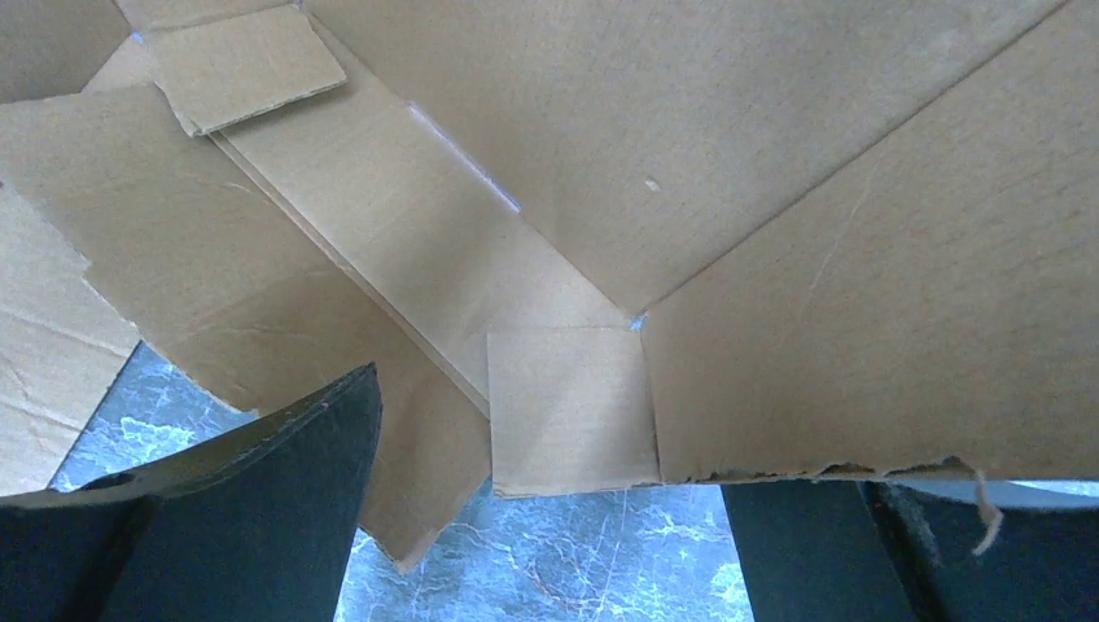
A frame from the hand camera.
Prompt: Is the cardboard at pixel 574,434 slimmer than 9 centimetres?
Response: yes

Prompt: To get the paper box at pixel 688,233 to the cardboard at pixel 574,434, which way does it have to go in the frame: down or up?
Response: down

